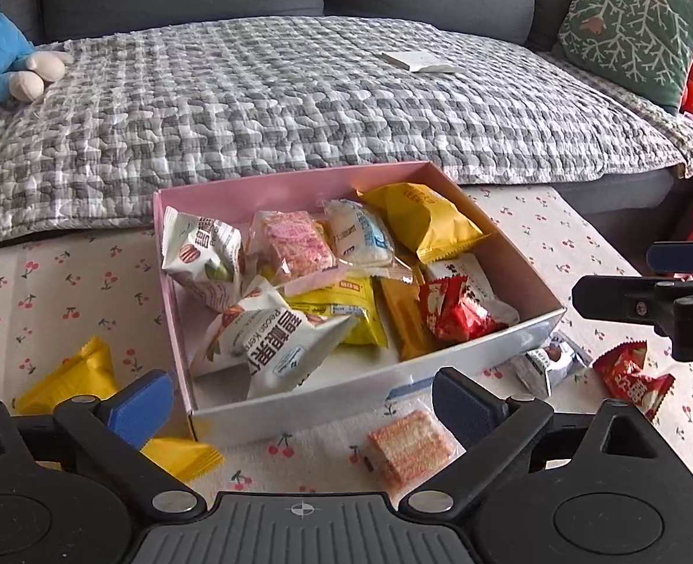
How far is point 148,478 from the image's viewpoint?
0.213ft

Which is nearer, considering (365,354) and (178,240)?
(178,240)

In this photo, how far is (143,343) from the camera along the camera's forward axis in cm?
26.9

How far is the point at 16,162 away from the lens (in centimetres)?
31.8

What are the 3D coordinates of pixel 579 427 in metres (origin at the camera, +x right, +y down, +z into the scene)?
(0.054, 0.033, 0.086)

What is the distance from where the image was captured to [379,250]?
29.7 cm

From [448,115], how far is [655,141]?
1.578 feet

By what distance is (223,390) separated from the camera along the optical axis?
0.245 meters

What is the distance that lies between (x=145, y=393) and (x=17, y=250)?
0.298 m

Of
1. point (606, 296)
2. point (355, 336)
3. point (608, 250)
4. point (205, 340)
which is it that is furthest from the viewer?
point (608, 250)

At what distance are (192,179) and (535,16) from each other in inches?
41.91

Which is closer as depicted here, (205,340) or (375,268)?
(205,340)

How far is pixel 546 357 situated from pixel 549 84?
568mm

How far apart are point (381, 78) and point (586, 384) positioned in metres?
0.385

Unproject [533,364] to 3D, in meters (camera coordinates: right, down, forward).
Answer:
(0.132, 0.057, 0.283)

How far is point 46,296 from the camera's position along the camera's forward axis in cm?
27.8

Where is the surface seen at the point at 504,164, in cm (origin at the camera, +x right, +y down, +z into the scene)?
(18.2, -13.1, 46.4)

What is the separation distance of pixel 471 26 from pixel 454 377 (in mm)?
1004

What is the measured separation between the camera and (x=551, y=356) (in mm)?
284

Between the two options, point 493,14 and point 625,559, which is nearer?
point 625,559

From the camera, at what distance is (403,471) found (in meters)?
0.211

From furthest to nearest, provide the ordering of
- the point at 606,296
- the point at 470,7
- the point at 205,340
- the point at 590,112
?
1. the point at 470,7
2. the point at 590,112
3. the point at 205,340
4. the point at 606,296

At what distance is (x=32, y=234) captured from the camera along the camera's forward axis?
316 mm
